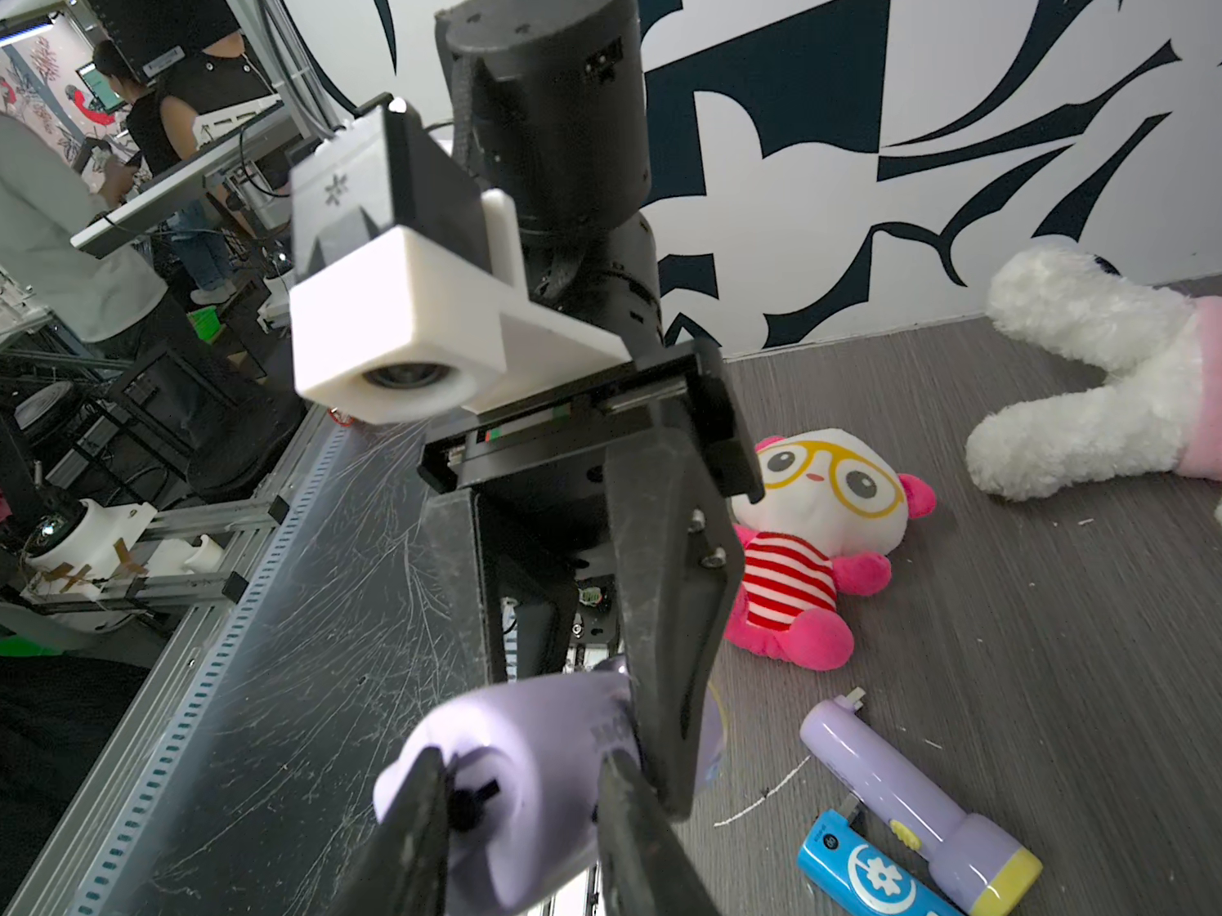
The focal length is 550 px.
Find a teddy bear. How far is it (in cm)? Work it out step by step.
Location: (830, 519)
Edges: (747, 650), (865, 443)
Apparent size = sqrt((865 - 747)^2 + (650 - 443)^2) = 238 px
True size: about 17.8 cm
Distance from the camera = focal length * true size / apparent size = 550 * 17.8 / 238 = 41.1 cm
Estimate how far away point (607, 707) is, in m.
0.123
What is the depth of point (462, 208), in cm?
11.8
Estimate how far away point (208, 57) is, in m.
0.662
